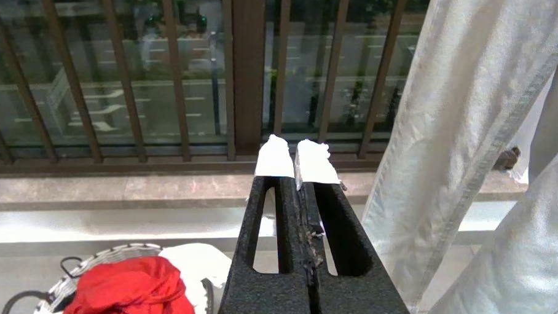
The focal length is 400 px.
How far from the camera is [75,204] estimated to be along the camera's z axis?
3.489ft

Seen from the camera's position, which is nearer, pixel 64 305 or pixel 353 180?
pixel 64 305

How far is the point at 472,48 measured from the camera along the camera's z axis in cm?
48.1

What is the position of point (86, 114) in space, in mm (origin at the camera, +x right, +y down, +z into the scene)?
(-498, -110, 1003)

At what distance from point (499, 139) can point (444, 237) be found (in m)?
0.17

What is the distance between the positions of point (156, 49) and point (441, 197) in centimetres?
70.2

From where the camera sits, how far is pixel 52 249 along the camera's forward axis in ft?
3.96

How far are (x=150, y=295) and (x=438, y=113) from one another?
575 millimetres

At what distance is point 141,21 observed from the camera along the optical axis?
2.865 feet

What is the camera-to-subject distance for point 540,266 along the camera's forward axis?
1.218ft

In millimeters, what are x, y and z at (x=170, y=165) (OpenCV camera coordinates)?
(-309, 24, 1111)

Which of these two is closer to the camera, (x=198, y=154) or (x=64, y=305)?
(x=64, y=305)

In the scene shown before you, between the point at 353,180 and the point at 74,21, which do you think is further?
the point at 353,180

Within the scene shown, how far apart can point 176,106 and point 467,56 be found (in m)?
0.73

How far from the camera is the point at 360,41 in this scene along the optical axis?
92.7 centimetres

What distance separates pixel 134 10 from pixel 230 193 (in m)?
0.52

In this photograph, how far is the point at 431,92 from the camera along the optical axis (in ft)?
1.79

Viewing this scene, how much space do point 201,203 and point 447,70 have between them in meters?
0.76

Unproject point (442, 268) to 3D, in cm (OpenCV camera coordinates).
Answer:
(50.8, 34.8, 125.6)

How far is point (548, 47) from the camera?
385mm

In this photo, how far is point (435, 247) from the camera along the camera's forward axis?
0.57 meters
